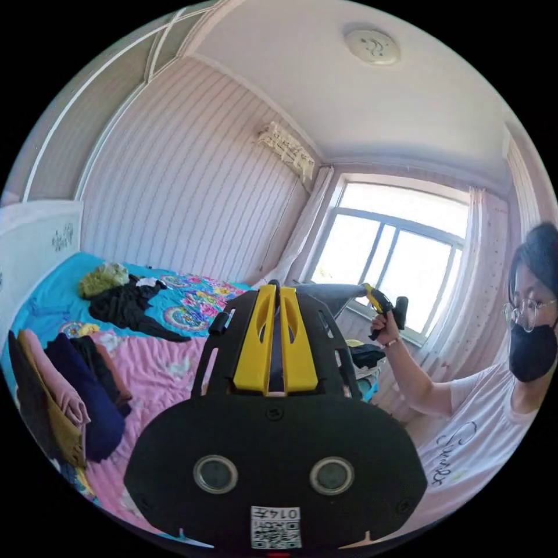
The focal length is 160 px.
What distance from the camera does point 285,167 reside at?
2.031 m

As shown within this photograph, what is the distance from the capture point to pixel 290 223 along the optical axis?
255.4cm

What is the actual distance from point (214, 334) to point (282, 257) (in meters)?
2.582

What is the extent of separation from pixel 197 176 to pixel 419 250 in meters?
2.816

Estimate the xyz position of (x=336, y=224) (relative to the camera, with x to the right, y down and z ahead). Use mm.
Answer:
(889, -981, 2515)

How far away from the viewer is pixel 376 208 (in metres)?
2.089

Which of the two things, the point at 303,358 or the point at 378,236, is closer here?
the point at 303,358

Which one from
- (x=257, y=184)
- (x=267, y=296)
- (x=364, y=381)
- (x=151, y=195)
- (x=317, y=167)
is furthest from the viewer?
(x=317, y=167)

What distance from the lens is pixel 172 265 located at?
1.665 m

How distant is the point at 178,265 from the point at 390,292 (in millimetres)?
2694

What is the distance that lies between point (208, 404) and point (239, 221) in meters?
2.201

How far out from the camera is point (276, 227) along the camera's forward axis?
2.418 m

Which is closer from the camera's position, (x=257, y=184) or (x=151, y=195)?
(x=151, y=195)

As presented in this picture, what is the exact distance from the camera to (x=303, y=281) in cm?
259.2

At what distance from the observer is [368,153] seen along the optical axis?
178.5 centimetres

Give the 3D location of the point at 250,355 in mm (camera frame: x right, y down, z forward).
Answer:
(-15, 33, 70)

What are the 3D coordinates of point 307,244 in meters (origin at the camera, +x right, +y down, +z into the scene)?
(0.398, -0.616, 2.520)

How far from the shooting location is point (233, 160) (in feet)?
5.098

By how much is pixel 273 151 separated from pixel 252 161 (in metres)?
0.365

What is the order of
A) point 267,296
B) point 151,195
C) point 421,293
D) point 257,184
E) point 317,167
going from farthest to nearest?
point 317,167 > point 257,184 > point 421,293 > point 151,195 > point 267,296

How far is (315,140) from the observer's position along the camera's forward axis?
1.966 metres

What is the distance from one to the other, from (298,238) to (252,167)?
4.012 feet

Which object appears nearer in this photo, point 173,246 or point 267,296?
point 267,296
